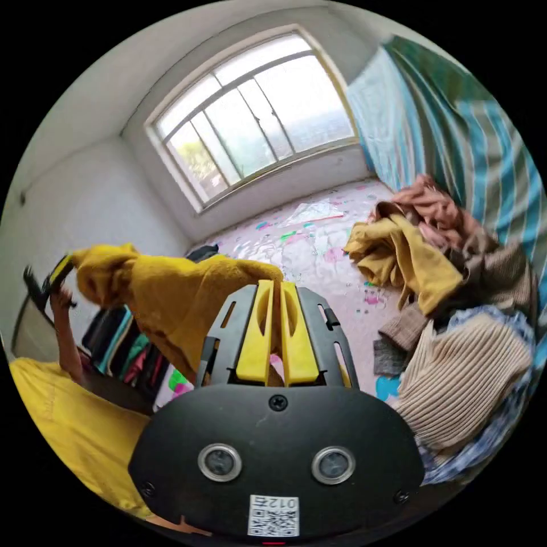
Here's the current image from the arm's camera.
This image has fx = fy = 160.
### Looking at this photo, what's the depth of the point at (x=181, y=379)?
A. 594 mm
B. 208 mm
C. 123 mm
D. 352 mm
A

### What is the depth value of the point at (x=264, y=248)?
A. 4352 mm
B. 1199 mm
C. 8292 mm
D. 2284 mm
B

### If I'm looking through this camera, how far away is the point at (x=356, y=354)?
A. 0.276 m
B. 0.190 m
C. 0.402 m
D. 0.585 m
C

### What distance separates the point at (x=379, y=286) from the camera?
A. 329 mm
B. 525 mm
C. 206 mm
B

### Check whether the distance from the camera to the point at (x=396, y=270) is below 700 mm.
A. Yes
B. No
A

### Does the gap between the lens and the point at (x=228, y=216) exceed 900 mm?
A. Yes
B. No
A

